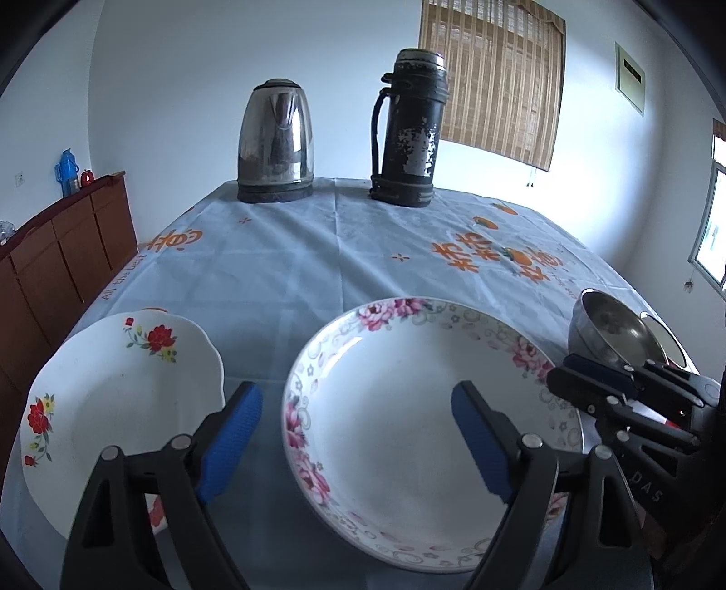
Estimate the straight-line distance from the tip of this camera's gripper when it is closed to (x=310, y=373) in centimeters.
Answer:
3.0

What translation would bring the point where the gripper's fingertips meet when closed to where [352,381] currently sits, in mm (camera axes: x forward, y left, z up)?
(38, 1, -10)

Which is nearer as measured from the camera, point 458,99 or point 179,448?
point 179,448

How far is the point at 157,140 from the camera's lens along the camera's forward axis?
1321 millimetres

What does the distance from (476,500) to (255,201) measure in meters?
0.528

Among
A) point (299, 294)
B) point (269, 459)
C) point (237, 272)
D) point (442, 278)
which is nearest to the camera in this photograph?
point (269, 459)

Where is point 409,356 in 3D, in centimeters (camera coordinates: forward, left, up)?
(19.1, -3.8, -3.2)

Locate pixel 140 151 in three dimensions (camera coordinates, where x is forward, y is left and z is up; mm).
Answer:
(1340, 1589, 1183)

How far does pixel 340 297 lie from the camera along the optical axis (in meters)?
0.256

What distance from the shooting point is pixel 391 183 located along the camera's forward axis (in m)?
0.490

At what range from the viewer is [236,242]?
32.9cm

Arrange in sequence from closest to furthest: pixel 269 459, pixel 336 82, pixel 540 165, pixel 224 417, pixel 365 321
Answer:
pixel 224 417, pixel 269 459, pixel 365 321, pixel 336 82, pixel 540 165

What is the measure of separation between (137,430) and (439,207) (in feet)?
1.962

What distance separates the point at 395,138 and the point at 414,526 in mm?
546

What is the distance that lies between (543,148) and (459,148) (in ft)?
2.430

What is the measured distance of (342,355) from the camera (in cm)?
17.2

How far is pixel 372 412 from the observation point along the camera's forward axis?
0.158m

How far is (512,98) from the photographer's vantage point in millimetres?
1274

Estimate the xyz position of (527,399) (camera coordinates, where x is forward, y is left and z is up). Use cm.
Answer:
(15.7, -11.9, -6.1)

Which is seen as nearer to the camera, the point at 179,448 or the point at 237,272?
the point at 179,448

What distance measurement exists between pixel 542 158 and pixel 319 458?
7.743 feet

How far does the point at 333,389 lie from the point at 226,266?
205 millimetres

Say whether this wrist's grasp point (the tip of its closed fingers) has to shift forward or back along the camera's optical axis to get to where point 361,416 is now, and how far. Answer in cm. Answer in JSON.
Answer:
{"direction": "forward", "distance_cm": 2.3}

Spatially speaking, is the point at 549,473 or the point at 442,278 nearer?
the point at 549,473

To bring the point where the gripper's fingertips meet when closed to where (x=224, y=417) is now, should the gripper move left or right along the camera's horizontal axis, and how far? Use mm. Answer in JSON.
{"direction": "left", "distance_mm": 45}

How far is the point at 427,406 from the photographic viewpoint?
0.539 ft

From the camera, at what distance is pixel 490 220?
0.521m
